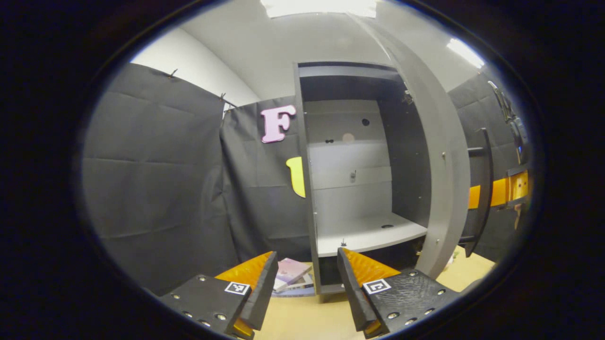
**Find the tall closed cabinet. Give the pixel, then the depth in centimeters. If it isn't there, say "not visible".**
not visible

